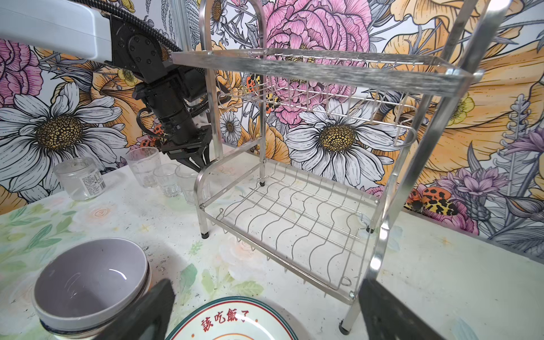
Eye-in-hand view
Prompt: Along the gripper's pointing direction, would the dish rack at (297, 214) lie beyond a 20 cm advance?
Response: Yep.

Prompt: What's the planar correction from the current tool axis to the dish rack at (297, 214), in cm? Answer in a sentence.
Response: Move the gripper 8.4 cm to the right and 20.8 cm down.

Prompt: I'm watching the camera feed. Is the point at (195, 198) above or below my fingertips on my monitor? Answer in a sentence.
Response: The point at (195, 198) appears above the fingertips in the 2D image.

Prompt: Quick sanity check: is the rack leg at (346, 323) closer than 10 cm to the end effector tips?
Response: Nope.

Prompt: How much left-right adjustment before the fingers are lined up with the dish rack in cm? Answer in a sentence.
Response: The lateral offset of the dish rack from the gripper fingertips is 8.4 cm to the right.

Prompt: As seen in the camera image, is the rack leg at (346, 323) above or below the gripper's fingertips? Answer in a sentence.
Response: The rack leg at (346, 323) appears below the gripper's fingertips in the camera image.

